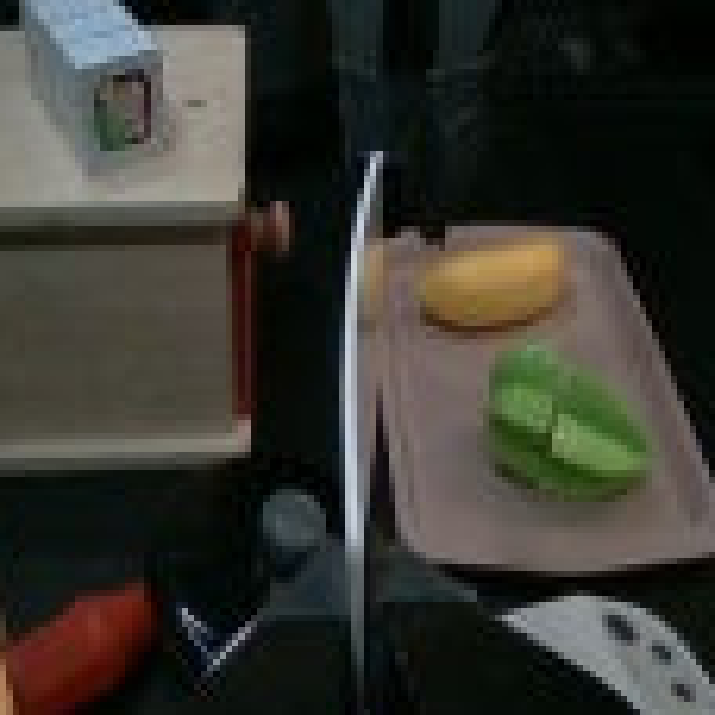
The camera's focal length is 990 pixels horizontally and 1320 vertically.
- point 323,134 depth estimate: 30.7 inches
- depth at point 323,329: 24.6 inches
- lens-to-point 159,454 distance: 20.7 inches
